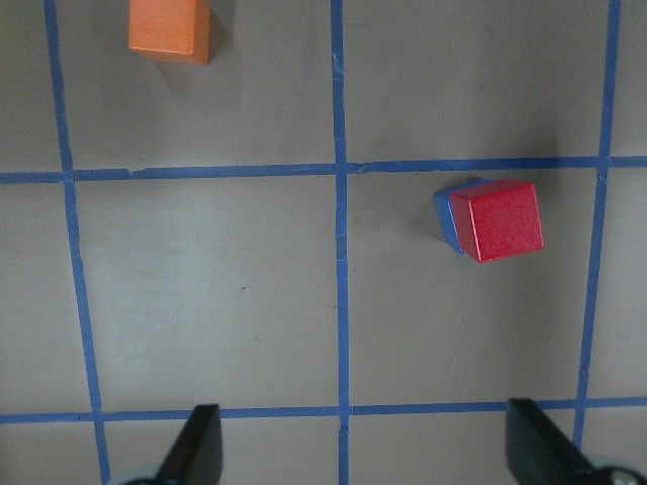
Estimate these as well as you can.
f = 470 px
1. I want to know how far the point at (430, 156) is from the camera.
42.2 centimetres.
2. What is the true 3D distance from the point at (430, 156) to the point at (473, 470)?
32.7 centimetres.
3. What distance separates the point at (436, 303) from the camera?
44.9 centimetres.
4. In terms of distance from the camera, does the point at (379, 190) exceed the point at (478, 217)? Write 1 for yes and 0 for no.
1
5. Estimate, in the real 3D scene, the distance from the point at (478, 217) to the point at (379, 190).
11.8 centimetres.
